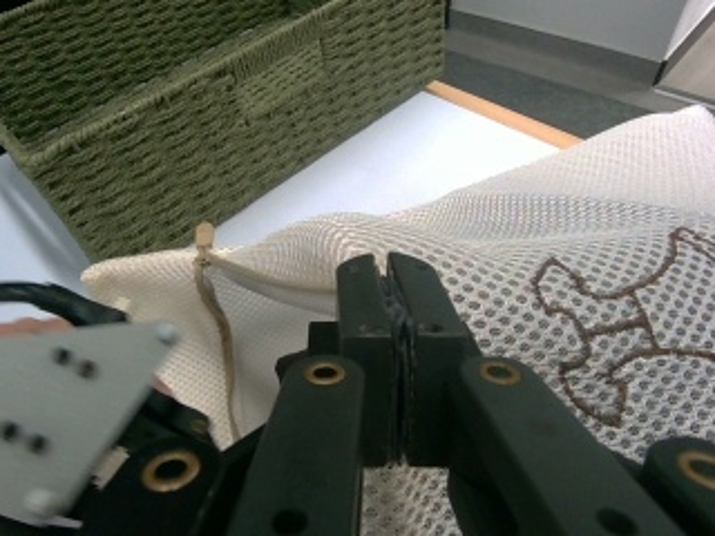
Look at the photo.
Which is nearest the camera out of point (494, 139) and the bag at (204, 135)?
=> The bag at (204, 135)
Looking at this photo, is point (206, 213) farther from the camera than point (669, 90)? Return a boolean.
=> False
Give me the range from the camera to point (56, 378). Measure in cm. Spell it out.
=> Thirteen centimetres
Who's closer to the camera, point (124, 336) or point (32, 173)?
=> Point (124, 336)
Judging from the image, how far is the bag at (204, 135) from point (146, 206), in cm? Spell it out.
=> Seven centimetres
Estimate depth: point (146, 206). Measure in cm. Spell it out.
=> Thirty-four centimetres
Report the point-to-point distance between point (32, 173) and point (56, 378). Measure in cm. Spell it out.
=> Twenty-one centimetres
